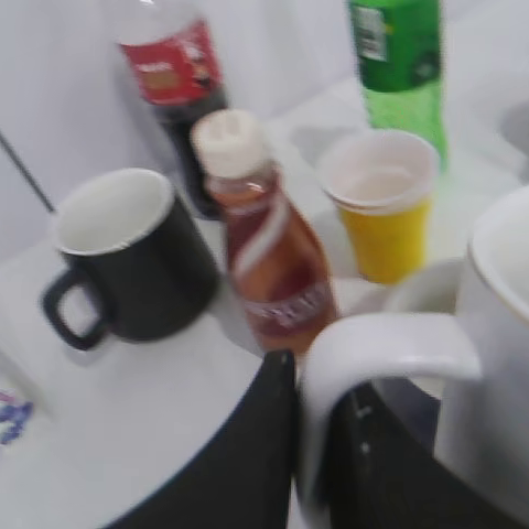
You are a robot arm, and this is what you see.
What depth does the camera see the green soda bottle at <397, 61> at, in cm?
34.8 cm
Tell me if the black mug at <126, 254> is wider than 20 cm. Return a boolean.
false
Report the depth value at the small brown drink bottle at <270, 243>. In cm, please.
27.6 cm
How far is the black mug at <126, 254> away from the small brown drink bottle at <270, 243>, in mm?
101 mm
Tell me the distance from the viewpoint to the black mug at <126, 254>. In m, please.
0.324 m
